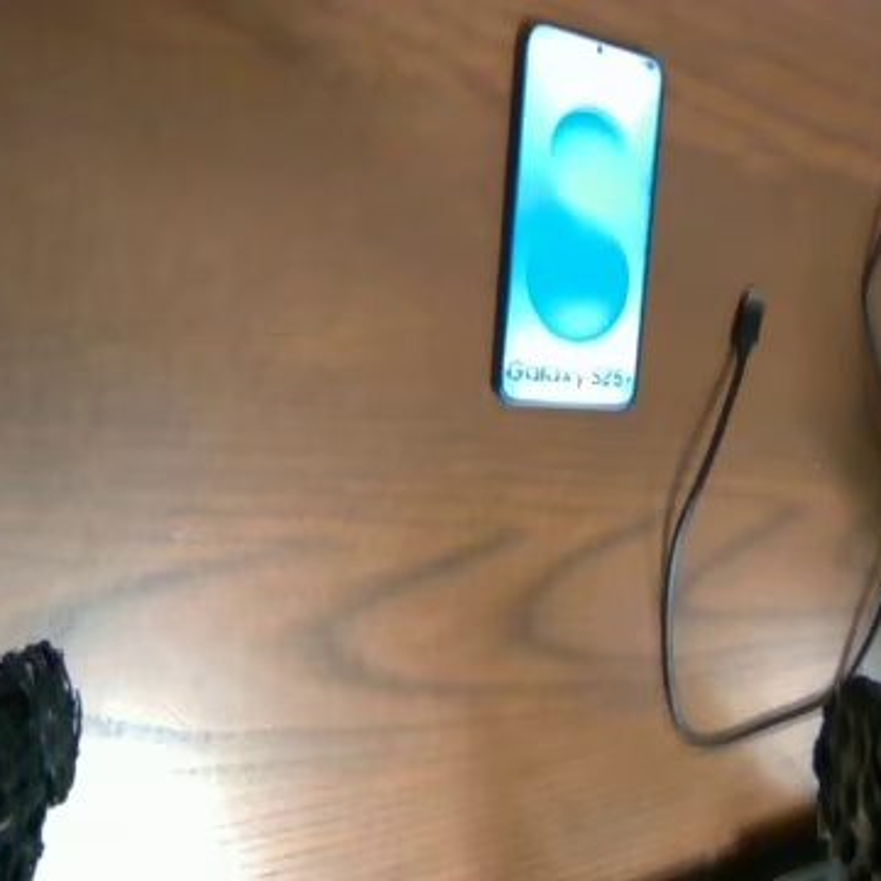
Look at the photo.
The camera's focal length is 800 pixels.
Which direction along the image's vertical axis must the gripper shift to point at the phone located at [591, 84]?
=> up
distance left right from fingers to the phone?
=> 2.5 in right
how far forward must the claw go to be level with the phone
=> 11.9 in
